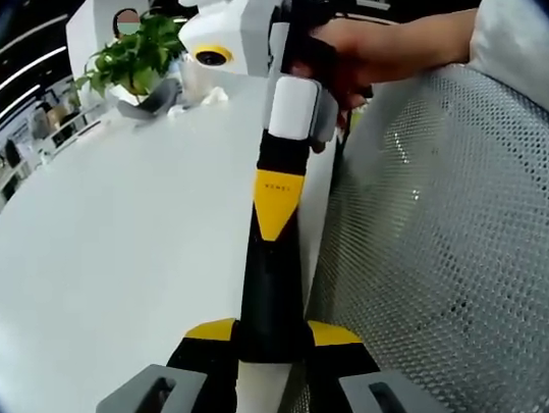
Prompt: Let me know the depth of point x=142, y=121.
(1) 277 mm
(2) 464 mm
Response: 2

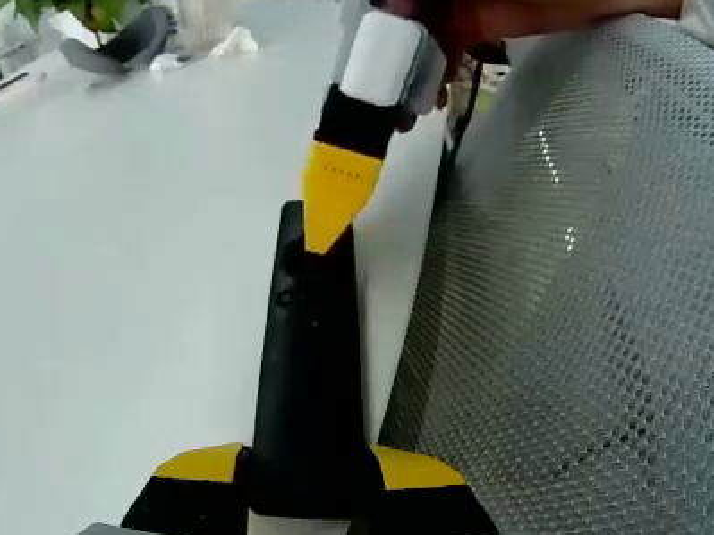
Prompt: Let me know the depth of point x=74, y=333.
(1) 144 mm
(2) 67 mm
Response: 1

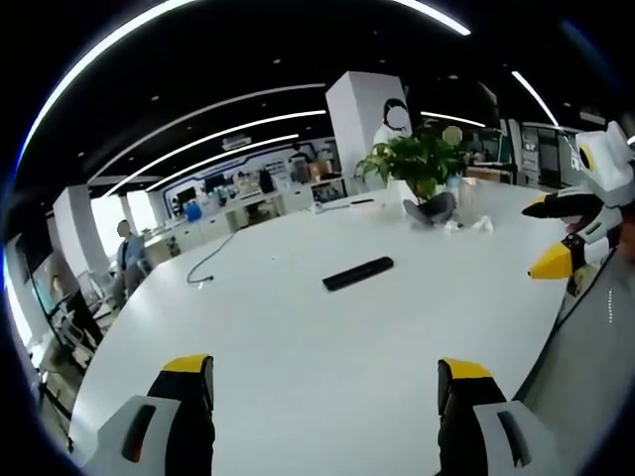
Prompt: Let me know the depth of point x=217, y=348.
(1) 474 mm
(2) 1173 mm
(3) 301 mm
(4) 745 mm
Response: 3

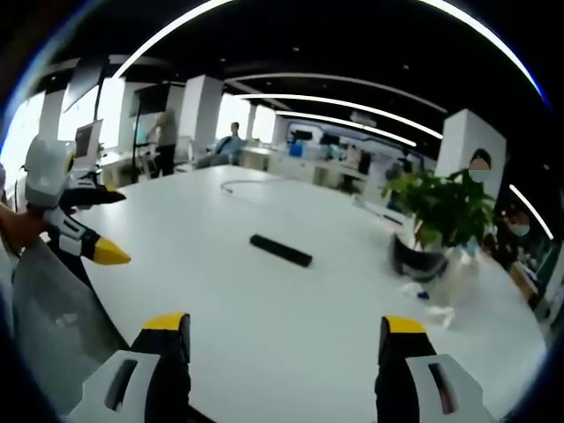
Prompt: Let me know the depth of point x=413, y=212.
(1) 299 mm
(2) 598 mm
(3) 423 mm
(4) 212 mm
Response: 3

